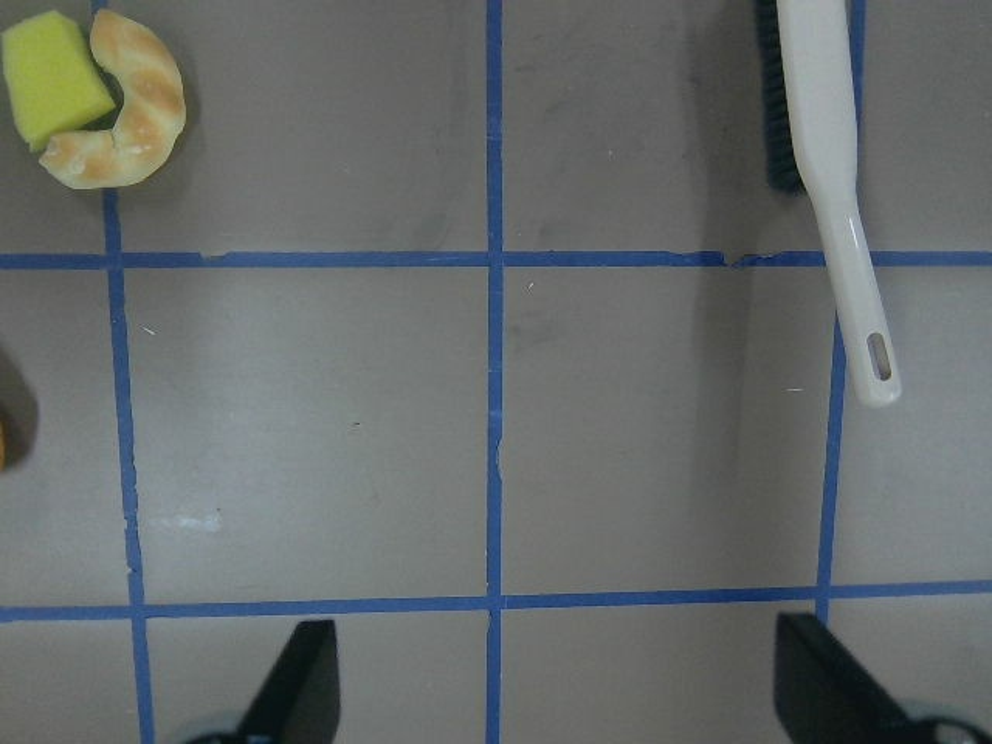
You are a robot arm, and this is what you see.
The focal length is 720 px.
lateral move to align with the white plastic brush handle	right by 6.7 inches
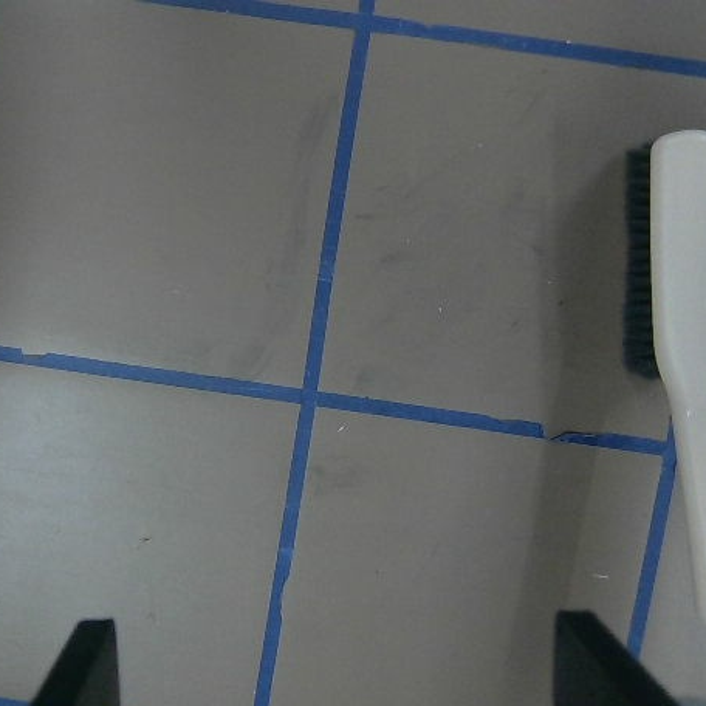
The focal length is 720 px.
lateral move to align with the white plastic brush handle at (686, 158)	right by 8.6 inches
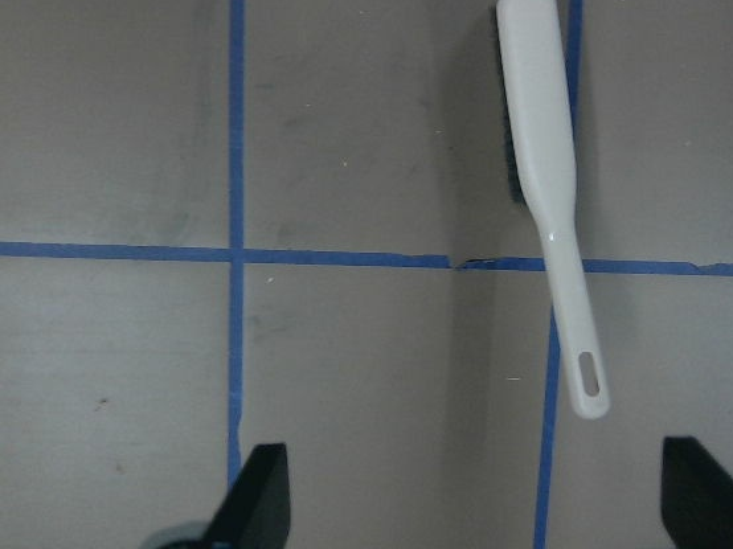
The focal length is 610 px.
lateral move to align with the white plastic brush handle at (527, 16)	right by 2.0 inches
